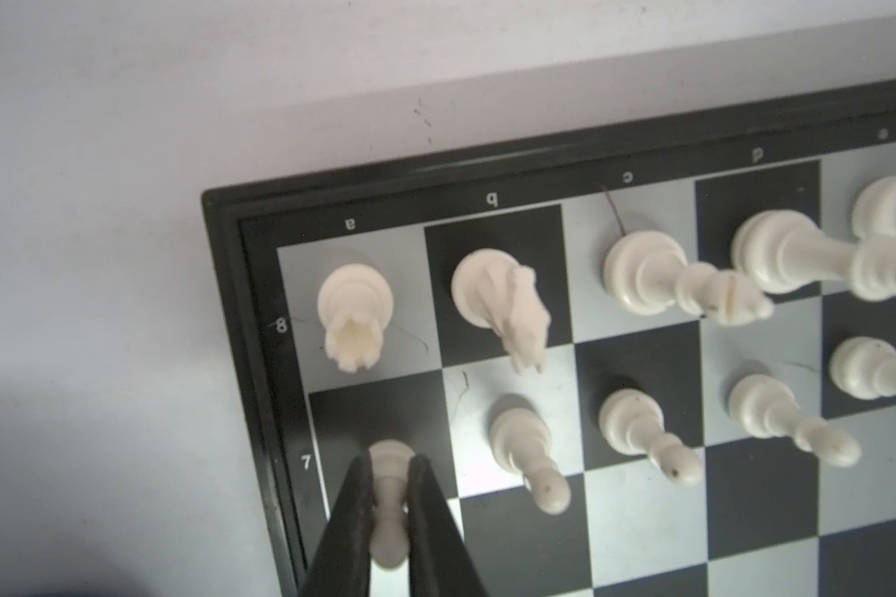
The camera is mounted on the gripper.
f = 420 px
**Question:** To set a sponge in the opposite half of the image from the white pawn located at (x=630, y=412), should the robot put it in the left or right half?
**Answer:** left

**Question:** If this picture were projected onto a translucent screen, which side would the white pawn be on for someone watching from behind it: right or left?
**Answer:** left

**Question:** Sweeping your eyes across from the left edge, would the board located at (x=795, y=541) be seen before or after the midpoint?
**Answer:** after

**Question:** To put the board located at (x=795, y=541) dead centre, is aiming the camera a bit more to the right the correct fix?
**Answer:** yes

